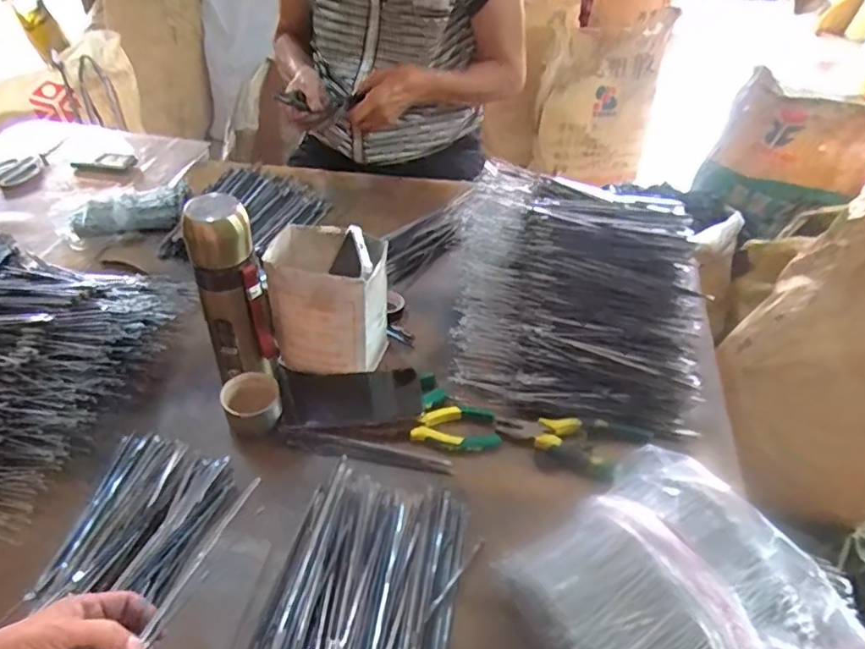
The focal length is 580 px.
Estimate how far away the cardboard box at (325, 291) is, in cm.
66.4
